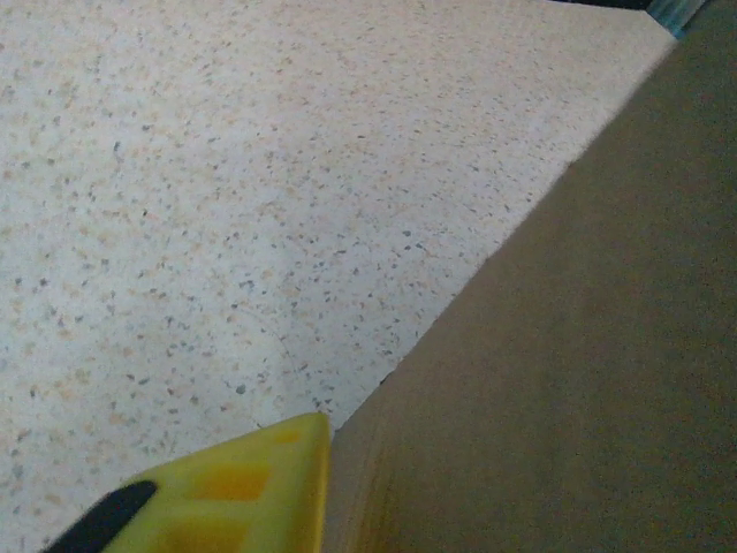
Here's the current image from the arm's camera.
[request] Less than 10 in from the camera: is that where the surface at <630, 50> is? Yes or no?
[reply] no
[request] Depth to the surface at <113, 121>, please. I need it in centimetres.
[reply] 20.8 cm
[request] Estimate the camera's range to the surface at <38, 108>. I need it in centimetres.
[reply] 19.9 cm
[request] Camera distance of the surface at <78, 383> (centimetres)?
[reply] 14.3 cm
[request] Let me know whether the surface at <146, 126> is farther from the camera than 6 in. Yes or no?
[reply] yes
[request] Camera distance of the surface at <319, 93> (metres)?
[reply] 0.266 m
